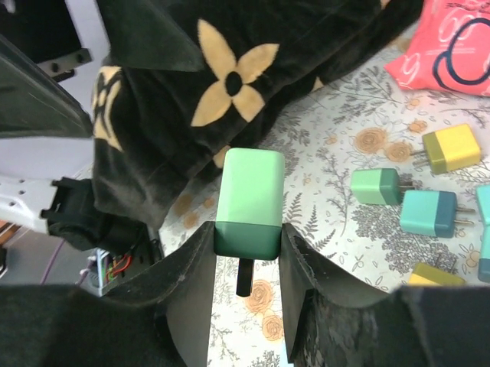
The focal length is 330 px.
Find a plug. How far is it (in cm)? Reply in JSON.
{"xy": [251, 202], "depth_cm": 13.2}
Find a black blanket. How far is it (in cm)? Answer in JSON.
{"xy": [243, 84], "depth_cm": 42.6}
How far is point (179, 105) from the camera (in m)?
0.422
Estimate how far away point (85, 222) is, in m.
0.447
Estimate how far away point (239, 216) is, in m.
0.131
